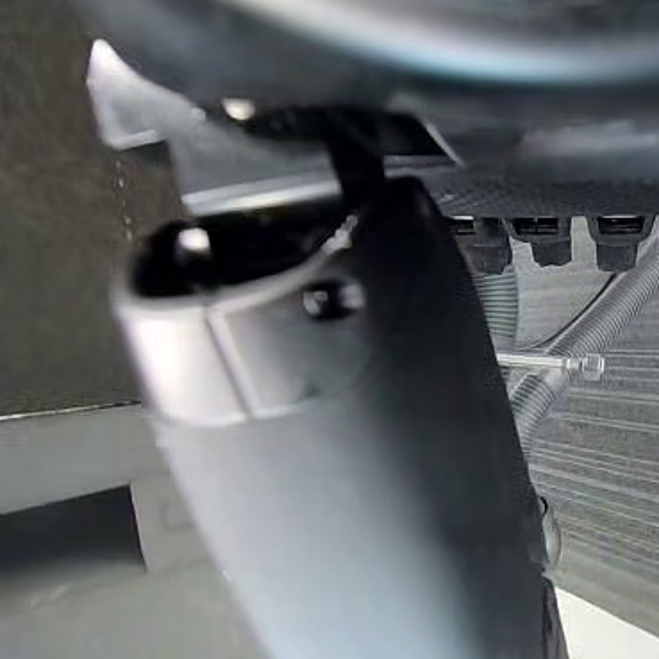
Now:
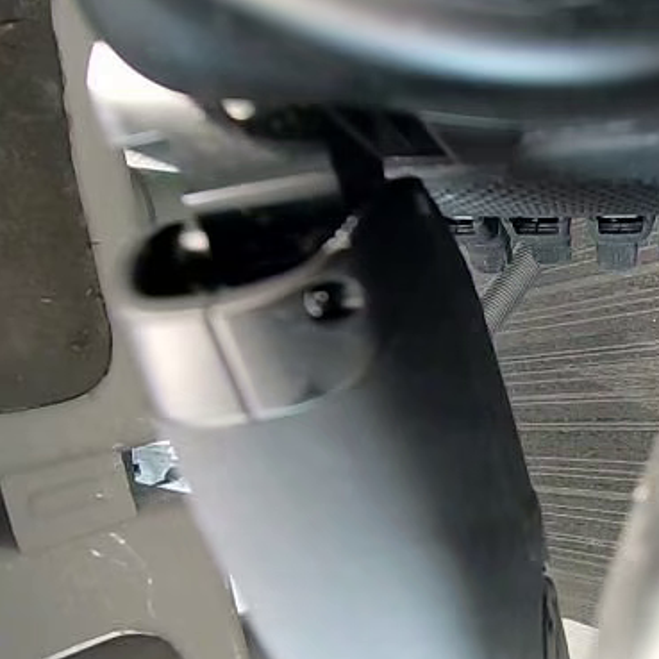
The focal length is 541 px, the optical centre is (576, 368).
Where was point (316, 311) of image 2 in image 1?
on the gripper
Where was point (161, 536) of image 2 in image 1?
hidden
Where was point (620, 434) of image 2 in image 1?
out of view
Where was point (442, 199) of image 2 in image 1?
on the gripper
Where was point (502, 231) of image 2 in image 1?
on the gripper
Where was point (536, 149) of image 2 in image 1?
on the gripper
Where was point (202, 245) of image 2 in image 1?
on the gripper
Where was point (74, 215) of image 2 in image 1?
hidden
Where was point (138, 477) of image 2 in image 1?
hidden
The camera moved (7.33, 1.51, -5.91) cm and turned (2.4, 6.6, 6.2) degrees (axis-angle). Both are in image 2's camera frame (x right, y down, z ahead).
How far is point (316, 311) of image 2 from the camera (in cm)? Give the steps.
In image 1: it moves with the camera, so can't triangulate
Estimated depth ≈ 4.6 cm
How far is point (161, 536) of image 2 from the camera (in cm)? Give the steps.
In image 1: hidden, so can't triangulate
Estimated depth ≈ 25.9 cm
